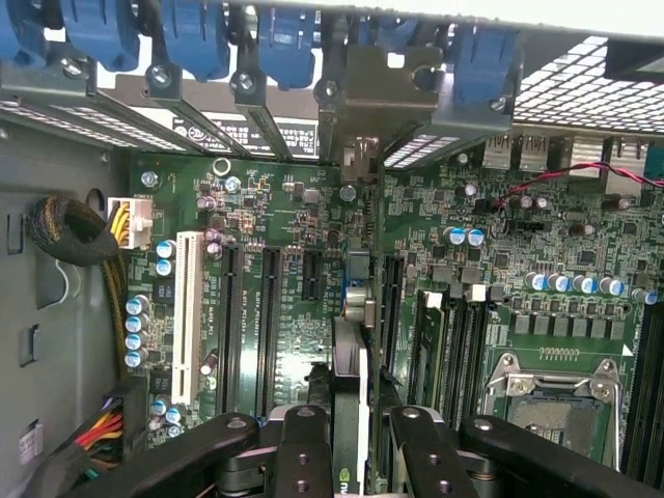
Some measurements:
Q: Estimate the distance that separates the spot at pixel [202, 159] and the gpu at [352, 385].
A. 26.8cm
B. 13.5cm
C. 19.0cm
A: B
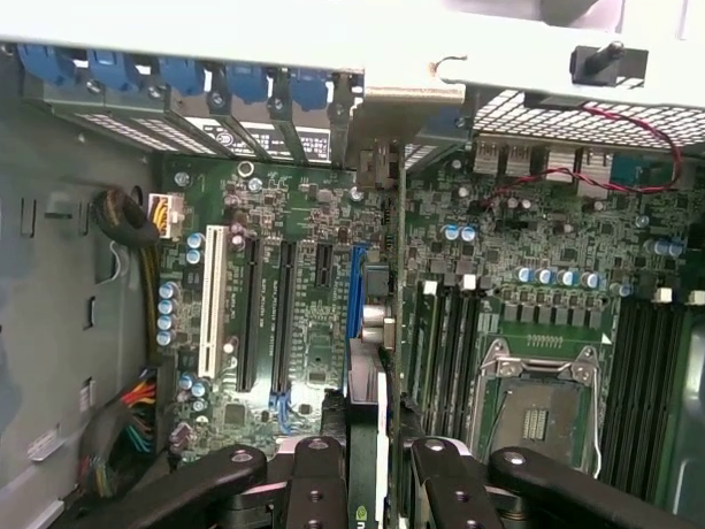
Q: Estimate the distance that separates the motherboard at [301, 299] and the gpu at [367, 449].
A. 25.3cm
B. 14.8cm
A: B
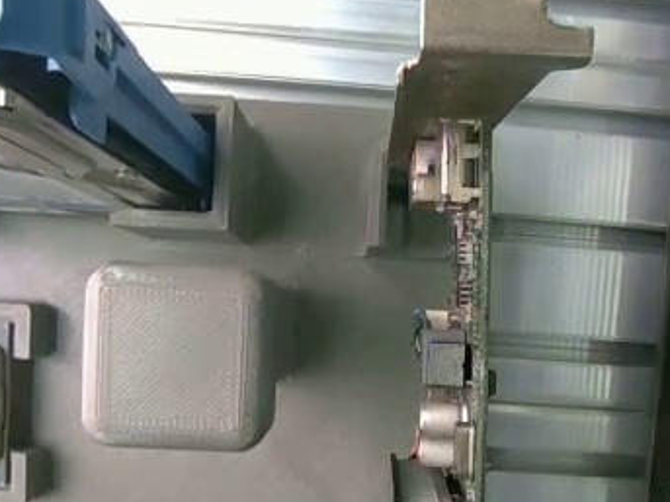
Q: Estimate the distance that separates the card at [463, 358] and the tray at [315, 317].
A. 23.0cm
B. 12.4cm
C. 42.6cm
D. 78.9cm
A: B
